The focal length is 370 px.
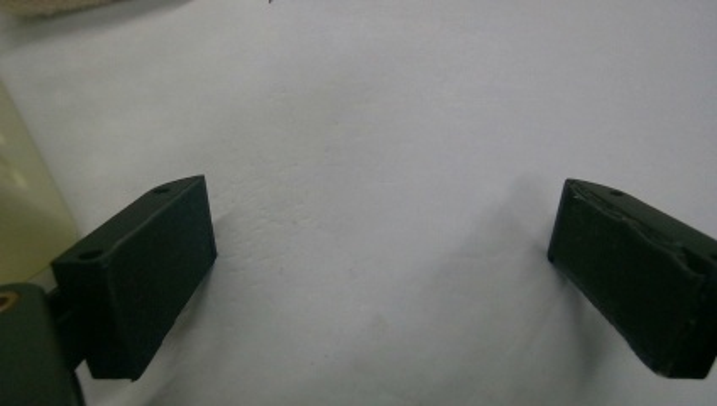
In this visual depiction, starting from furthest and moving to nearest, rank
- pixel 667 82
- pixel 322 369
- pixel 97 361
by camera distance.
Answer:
pixel 667 82 → pixel 322 369 → pixel 97 361

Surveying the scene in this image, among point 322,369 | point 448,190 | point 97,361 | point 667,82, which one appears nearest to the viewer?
point 97,361

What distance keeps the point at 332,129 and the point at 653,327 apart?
90mm

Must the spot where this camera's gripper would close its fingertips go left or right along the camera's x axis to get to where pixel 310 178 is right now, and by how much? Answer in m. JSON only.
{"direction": "left", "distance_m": 0.019}

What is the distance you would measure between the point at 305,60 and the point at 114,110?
6.3cm

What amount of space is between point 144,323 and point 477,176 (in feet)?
0.297

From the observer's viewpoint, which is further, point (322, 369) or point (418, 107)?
point (418, 107)

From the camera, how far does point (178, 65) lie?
124 mm

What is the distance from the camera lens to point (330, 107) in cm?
11.8

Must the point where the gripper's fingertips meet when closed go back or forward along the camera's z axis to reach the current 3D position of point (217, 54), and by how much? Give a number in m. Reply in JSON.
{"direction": "forward", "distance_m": 0.018}

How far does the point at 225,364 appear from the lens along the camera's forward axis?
8.6 centimetres

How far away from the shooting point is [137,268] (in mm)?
64

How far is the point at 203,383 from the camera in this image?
0.085 meters

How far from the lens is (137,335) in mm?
63

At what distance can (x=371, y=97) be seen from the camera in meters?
0.120

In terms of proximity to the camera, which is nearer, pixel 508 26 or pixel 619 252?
pixel 619 252

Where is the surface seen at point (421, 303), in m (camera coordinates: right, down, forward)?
(0.016, 0.025, 0.093)

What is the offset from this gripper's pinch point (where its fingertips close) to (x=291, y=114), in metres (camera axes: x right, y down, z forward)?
(-0.026, -0.024, 0.009)

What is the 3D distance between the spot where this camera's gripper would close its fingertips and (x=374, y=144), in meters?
0.014

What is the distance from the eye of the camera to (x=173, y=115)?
0.378 feet

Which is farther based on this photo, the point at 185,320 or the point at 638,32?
the point at 638,32

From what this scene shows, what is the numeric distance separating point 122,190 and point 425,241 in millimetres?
87

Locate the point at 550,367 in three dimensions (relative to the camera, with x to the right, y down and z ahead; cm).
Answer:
(4.6, 4.0, 8.8)

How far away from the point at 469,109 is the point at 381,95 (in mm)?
29

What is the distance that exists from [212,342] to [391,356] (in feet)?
0.142

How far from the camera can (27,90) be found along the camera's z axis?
0.118 meters

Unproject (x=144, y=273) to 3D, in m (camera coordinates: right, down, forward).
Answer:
(-0.038, 0.012, 0.065)
